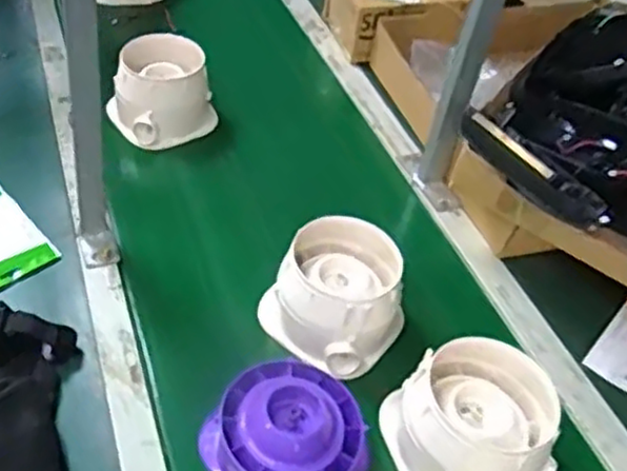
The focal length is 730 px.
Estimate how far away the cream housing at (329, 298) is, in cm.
78.0
